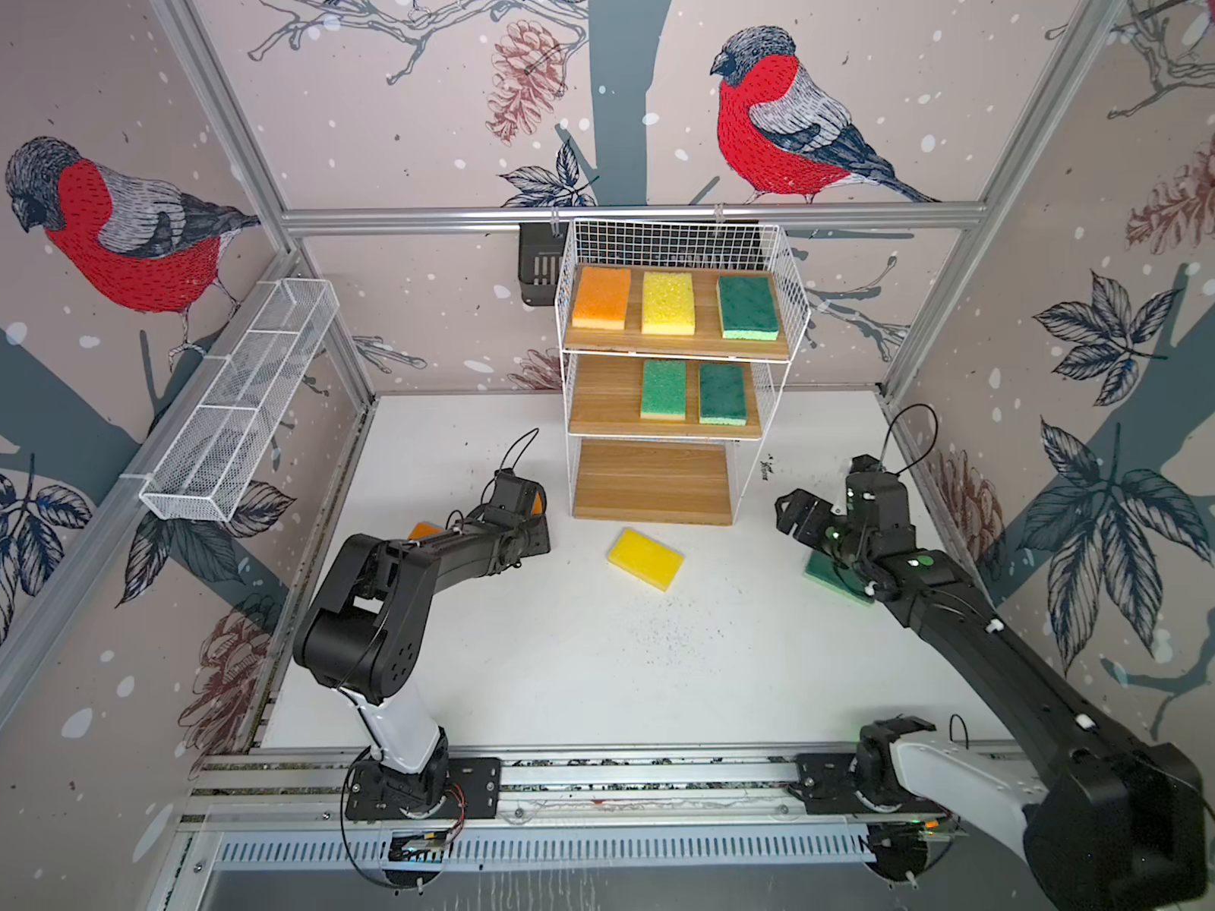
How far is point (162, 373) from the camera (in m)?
0.723
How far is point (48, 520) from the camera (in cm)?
57.2
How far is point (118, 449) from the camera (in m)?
0.665
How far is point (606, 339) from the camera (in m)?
0.725
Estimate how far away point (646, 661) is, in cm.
85.6
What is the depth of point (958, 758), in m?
0.572
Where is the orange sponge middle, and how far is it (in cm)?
(601, 301), 74.7 cm
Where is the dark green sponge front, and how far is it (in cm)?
(722, 389), 86.2 cm
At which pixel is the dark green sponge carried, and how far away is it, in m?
(747, 310), 0.734 m
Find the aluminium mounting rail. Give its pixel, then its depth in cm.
(531, 786), 76.2 cm
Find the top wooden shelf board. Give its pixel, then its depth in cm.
(707, 336), 72.7 cm
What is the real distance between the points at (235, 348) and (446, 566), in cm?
50.1
